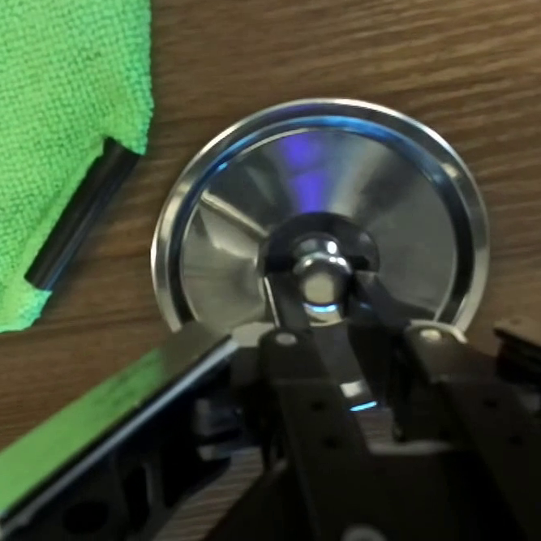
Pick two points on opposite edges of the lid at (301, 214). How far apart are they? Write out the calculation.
Real span ≈ 9.5 cm
Edge pixels: (160, 214), (486, 214)
Span in pixels = 486 - 160 = 326 px
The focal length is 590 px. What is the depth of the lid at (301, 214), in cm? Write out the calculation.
Depth = focal length × real span / span in pixels = 590 × 9.5 / 326 = 17.2 cm
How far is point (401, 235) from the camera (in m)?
0.176
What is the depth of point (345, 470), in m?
0.081
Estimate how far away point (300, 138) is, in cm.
16.8
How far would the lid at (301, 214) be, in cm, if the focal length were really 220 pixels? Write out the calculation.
Depth = focal length × real span / span in pixels = 220 × 9.5 / 326 = 6.4 cm
